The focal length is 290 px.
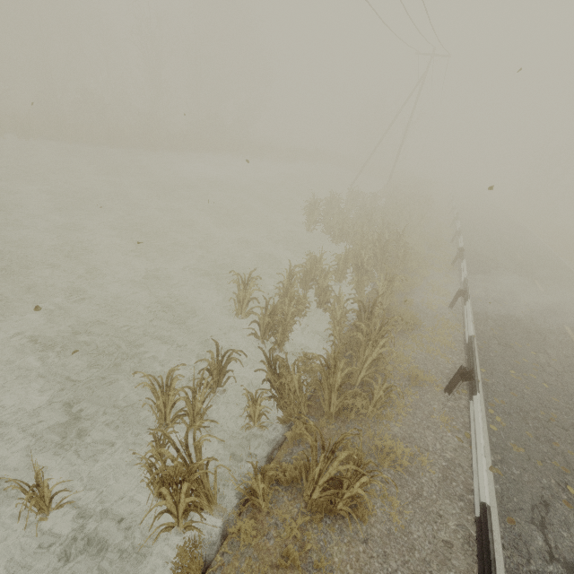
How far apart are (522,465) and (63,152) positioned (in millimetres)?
29301

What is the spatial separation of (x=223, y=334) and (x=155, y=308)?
2366 millimetres

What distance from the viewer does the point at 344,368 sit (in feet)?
22.6

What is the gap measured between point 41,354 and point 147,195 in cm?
1304

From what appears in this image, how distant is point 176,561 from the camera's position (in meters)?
3.90

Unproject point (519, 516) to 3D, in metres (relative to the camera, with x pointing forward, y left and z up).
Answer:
(5.00, -4.05, -3.99)

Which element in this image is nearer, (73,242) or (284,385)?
(284,385)

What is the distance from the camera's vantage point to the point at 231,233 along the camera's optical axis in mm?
15094

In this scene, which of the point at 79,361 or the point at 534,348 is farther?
the point at 534,348

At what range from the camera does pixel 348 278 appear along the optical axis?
43.3 feet

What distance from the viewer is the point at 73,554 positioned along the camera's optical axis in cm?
407

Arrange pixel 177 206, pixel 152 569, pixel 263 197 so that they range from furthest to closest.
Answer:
pixel 263 197 > pixel 177 206 > pixel 152 569

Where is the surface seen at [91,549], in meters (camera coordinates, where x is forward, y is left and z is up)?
(4.15, 2.82, -3.79)

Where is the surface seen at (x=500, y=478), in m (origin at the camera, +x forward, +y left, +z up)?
(5.54, -4.13, -3.70)

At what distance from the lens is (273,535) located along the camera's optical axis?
428 centimetres

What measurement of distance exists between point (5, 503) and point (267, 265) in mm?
10045

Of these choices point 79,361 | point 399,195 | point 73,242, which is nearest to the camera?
point 79,361

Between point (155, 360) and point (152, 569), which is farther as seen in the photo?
point (155, 360)

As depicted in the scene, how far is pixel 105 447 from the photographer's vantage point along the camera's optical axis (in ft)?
17.4

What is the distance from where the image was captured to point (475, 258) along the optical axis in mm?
16969

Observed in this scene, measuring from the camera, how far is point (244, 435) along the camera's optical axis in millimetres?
6020
